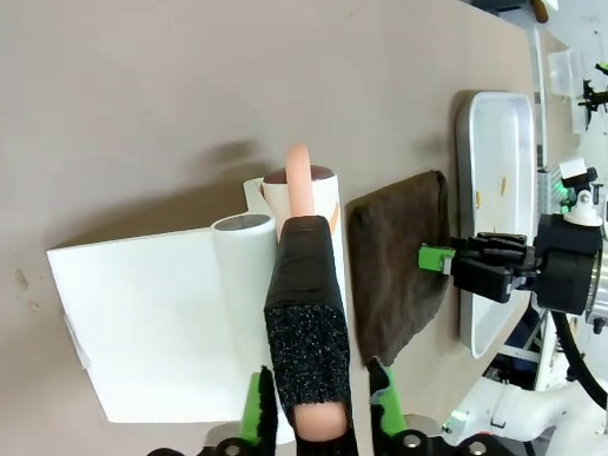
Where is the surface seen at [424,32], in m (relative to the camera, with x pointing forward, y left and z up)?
(0.411, -0.128, 0.208)

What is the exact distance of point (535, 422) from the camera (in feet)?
2.39

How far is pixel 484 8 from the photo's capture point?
9.593ft

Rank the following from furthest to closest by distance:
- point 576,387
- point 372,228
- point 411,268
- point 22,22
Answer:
point 576,387
point 411,268
point 372,228
point 22,22

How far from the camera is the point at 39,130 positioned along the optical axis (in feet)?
0.56

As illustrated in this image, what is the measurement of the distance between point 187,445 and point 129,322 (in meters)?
0.12

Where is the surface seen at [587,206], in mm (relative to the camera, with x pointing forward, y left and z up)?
(335, -261, 23)

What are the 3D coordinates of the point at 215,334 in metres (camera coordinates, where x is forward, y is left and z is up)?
(0.184, 0.040, -0.047)

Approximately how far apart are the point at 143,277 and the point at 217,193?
8.4cm

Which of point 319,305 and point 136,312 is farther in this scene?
point 136,312

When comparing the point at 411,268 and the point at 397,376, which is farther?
the point at 397,376

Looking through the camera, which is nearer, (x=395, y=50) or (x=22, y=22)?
(x=22, y=22)

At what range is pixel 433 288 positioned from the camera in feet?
1.46

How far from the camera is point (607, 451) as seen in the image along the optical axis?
1.897 ft

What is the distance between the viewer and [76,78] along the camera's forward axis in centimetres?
17.9

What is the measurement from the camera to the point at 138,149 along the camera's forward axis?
0.688ft

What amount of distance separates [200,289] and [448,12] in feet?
1.48

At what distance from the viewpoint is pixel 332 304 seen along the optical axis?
3.90 inches

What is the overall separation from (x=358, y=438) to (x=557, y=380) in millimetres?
2179

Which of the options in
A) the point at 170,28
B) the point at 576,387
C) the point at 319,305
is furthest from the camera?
the point at 576,387

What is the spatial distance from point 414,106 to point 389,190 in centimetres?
9.6

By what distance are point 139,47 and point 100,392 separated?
185 mm

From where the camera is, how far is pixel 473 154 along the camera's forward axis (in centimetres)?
45.9
